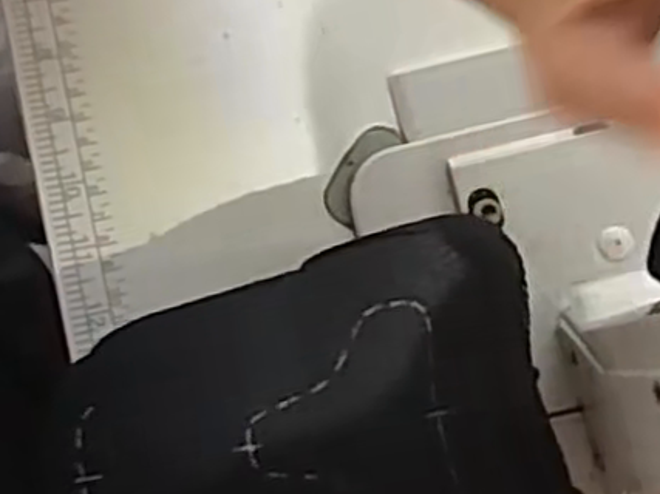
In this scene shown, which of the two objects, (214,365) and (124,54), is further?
(124,54)

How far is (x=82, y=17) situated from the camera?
1.320 ft

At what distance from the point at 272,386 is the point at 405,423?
4.1cm

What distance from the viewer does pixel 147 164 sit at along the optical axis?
15.53 inches

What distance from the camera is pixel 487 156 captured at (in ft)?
1.299

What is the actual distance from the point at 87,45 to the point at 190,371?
0.157 m

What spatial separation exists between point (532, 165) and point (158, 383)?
0.169m

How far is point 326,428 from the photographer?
310 millimetres

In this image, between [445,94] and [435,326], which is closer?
[435,326]

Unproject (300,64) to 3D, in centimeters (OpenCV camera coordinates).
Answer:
(-1.2, -7.2, 40.9)

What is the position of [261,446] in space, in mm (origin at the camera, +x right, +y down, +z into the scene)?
(-20, 60, 307)

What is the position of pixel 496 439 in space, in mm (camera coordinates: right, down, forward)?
(49, 57, 310)

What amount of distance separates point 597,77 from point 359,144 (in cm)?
19.3

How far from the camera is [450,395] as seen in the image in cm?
31.3

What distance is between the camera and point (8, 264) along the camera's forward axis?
1.776 ft

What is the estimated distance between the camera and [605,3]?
0.718 ft

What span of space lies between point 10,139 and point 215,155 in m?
0.234

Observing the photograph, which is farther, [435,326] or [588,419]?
[588,419]

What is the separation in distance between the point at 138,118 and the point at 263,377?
0.447 ft

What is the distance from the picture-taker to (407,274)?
0.318 meters

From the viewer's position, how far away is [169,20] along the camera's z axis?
1.331ft
